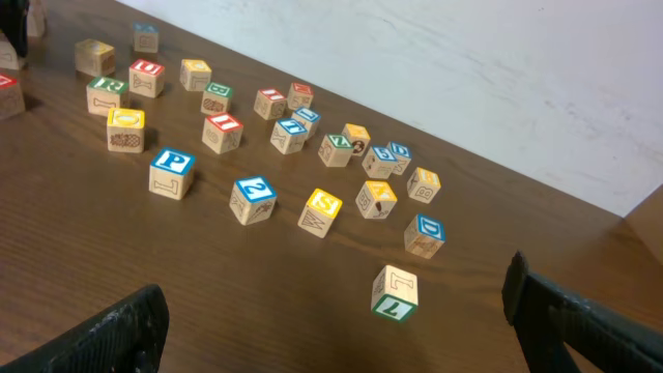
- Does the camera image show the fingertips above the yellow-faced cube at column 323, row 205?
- no
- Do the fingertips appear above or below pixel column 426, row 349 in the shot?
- above
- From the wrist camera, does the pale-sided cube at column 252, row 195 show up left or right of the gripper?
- left
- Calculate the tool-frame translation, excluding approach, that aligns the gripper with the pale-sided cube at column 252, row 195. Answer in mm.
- 68 mm left; 60 mm down
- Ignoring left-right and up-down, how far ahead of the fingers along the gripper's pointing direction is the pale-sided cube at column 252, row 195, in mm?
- 193 mm
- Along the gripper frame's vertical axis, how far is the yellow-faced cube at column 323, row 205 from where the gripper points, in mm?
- 79 mm down
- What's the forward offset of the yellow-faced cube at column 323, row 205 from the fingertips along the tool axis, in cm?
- 21.0 cm
